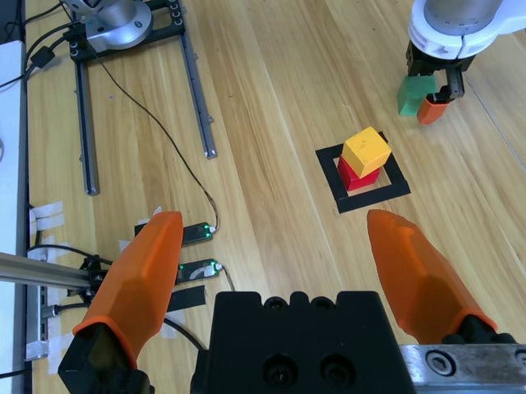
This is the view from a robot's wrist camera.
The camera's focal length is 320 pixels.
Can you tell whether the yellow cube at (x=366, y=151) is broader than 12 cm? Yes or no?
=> No
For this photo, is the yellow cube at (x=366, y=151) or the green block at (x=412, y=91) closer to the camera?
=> The yellow cube
